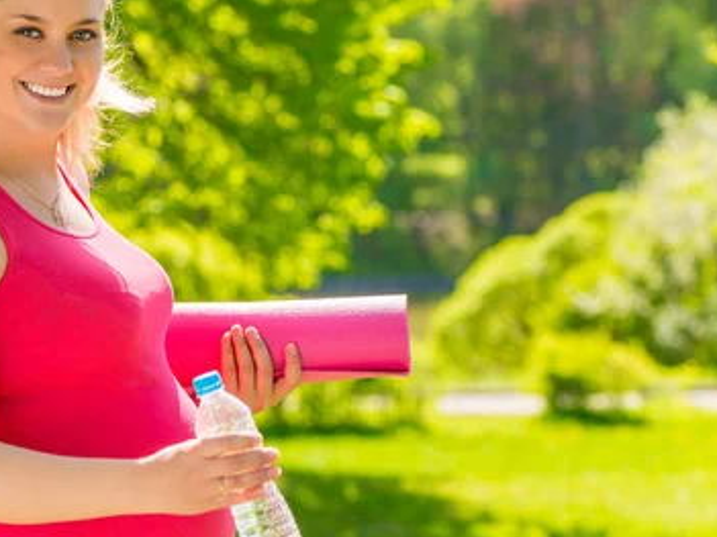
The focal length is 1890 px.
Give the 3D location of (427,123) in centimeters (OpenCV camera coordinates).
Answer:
(52, -108, 1409)

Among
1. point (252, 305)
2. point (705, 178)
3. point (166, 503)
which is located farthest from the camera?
point (705, 178)

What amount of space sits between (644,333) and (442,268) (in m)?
31.9

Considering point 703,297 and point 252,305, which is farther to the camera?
point 703,297

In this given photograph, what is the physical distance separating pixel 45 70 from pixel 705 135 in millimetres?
29305

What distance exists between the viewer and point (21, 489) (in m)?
2.31

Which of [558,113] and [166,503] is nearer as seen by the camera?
[166,503]

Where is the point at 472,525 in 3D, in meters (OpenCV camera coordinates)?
(0.72, 1.62, 11.98)

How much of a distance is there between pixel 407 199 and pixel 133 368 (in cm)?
5580

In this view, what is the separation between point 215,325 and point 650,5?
183 ft

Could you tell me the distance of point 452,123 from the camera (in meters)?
57.2

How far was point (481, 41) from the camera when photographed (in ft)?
189

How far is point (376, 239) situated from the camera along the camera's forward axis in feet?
199

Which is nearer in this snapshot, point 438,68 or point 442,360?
point 442,360

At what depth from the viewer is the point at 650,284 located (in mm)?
28084

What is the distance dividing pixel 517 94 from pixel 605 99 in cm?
266

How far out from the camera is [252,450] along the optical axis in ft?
7.77

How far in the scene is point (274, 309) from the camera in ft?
9.85

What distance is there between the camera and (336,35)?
40.6ft

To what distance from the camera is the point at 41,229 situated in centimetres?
248

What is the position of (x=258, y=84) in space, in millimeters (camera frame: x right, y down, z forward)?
(-677, -1244, 12802)

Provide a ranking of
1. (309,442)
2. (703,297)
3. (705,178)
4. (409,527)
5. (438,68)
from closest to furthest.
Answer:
1. (409,527)
2. (309,442)
3. (705,178)
4. (703,297)
5. (438,68)

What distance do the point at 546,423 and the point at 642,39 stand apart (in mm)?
37994
